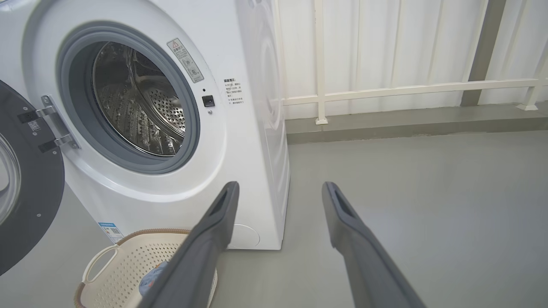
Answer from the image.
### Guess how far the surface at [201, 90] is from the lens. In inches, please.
15.6 in.

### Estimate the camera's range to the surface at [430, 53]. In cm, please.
It's 95.4 cm away.

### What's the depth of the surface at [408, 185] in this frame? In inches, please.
Close to 29.3 in.

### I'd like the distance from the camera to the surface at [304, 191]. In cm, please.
The surface at [304, 191] sits about 81.3 cm away.

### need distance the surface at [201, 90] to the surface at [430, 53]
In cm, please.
About 109.3 cm apart.

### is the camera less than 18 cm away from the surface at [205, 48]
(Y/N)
N

